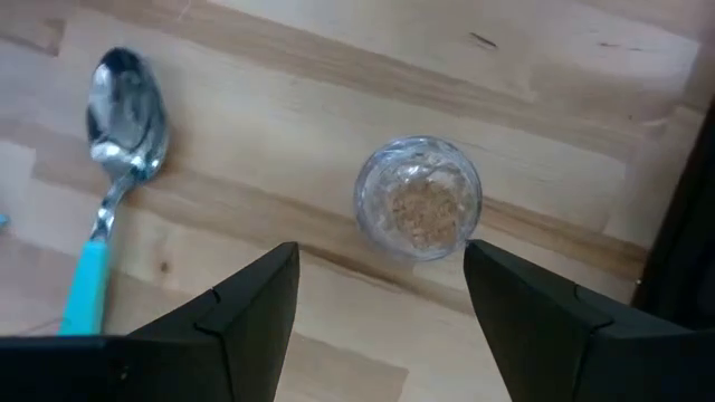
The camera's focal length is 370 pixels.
> What's the range from the camera to the metal spoon?
a. 15.0cm
b. 50.0cm
c. 27.4cm
a. 15.0cm
> Lateral shift needed to align the end effector with the metal spoon?
a. 10.7cm left
b. 10.7cm right
a. 10.7cm left
